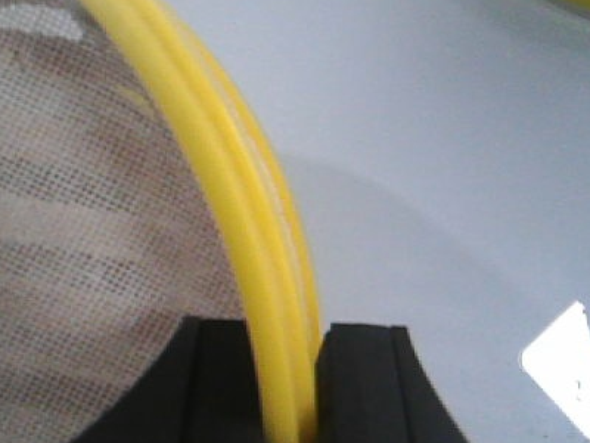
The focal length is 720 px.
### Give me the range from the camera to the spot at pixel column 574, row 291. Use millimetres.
I'd say 282 millimetres.

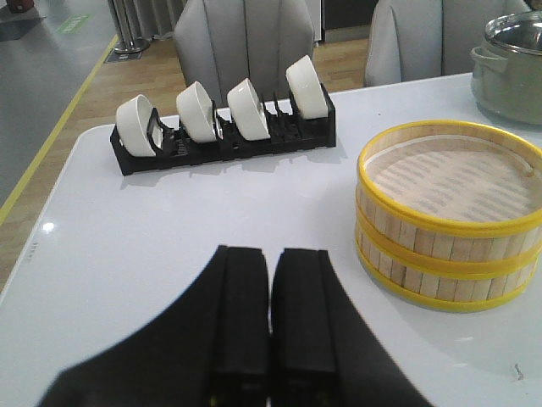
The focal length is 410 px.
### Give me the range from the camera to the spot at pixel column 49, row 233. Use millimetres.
I'd say 661 millimetres.

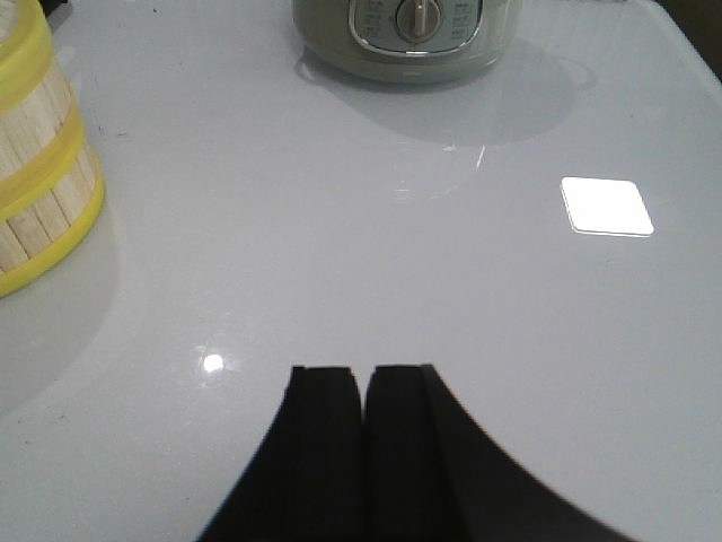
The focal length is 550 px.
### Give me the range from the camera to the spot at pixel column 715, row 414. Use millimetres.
I'd say 338 millimetres.

